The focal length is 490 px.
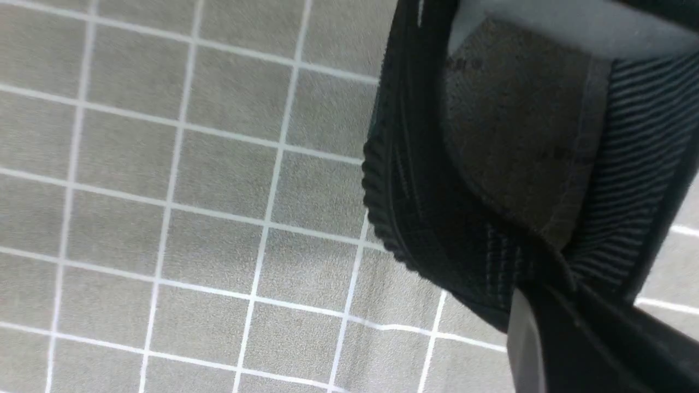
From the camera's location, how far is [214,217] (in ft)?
0.80

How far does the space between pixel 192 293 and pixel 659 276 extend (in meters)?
0.23

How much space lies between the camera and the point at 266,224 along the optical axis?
24.4 cm

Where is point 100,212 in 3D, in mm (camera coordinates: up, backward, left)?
(-3, -245, 128)

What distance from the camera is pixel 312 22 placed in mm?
229

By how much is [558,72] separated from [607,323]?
16.3 centimetres

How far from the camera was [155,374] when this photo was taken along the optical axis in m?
0.26

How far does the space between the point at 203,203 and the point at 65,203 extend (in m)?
0.07

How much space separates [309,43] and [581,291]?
173mm

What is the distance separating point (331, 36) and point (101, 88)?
11.2 centimetres

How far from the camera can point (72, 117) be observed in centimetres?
23.8

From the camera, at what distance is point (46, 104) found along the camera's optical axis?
0.24 m

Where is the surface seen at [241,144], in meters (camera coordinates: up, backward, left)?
(0.029, -0.238, 0.057)

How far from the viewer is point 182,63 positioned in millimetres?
233

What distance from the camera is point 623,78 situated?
217 millimetres

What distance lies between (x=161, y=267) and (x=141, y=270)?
0.01 meters

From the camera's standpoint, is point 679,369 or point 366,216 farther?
point 366,216

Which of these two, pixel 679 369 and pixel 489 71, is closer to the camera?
pixel 679 369

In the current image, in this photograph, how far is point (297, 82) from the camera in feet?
0.77

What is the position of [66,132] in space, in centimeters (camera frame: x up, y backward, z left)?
(3.5, -24.0, 14.1)
